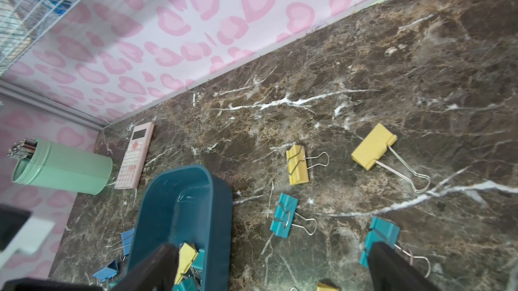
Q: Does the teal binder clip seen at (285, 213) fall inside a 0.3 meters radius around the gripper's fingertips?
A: yes
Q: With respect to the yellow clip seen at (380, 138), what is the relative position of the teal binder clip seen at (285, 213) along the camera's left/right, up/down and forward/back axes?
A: left 0.116 meters, then down 0.092 meters, then forward 0.021 meters
